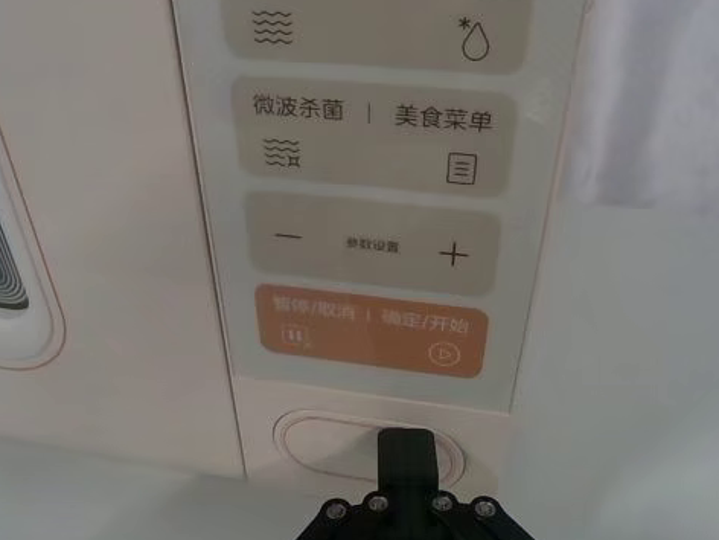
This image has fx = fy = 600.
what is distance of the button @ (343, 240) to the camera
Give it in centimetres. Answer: Maybe 13.8 cm.
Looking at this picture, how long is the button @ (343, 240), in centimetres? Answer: around 5.7 cm
